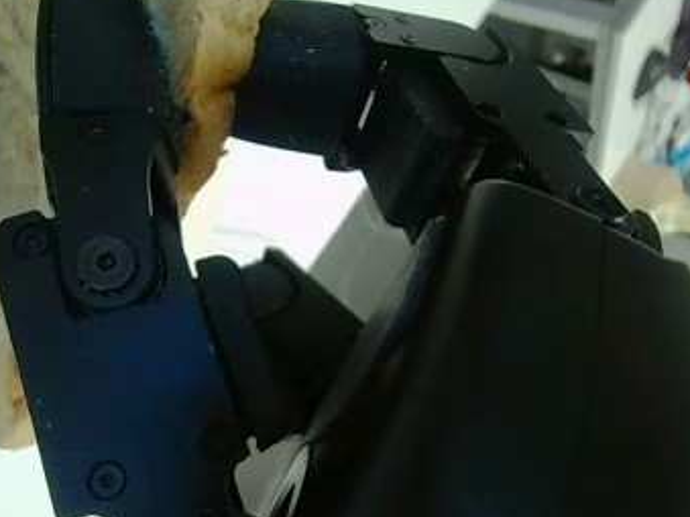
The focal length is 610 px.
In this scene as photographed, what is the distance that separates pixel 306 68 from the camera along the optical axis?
0.356ft

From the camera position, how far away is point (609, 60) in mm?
1143

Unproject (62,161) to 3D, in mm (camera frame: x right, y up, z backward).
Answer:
(-35, 12, -74)

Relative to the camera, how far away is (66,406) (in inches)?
2.68

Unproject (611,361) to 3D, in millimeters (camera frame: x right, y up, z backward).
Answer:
(28, -11, -66)

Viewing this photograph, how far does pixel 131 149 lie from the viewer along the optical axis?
0.08 meters

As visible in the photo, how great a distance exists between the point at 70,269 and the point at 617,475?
0.205 ft

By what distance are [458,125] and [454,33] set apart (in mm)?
25

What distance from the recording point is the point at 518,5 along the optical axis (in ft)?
3.86

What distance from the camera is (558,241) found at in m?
0.07

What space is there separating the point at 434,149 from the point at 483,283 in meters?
0.04

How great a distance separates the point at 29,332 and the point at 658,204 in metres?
1.65

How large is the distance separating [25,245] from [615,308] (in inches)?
2.73

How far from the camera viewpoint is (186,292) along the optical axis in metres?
0.07

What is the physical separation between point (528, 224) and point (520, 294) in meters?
0.01

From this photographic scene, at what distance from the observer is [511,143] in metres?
0.10

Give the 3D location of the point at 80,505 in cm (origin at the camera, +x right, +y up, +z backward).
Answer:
(-3.0, -2.8, -6.5)

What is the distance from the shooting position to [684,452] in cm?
6.3
